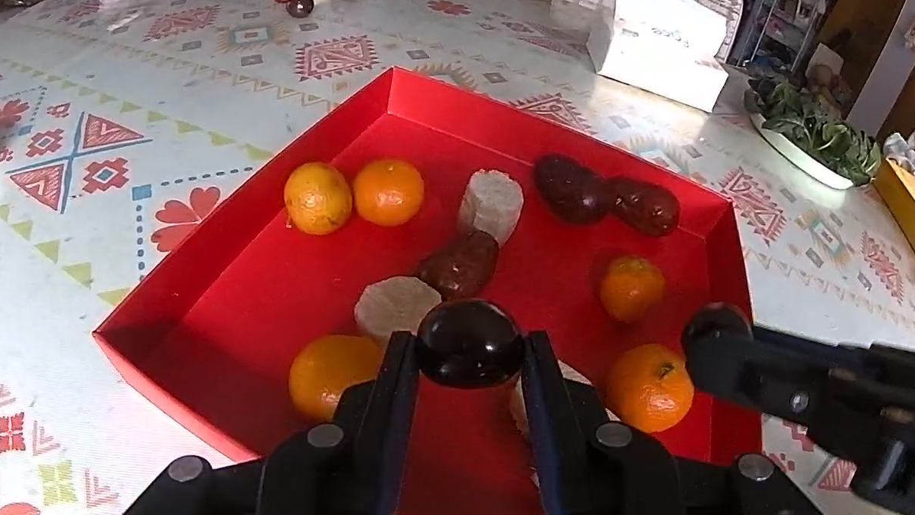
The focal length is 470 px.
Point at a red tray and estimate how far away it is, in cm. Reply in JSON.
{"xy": [259, 268], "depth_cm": 19.2}
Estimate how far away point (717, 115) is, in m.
0.473
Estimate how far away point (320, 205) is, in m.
0.196
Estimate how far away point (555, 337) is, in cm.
20.1
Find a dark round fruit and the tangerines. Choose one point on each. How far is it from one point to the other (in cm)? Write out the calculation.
Dark round fruit: pixel (471, 343), depth ~ 11.0 cm
Tangerines: pixel (651, 386), depth ~ 15.8 cm
Difference across the image ~ 7.4 cm
Depth difference = 15.8 - 11.0 = 4.8 cm
Distance = sqrt(difference across the image**2 + depth difference**2) = sqrt(7.4**2 + 4.8**2) = 8.8 cm
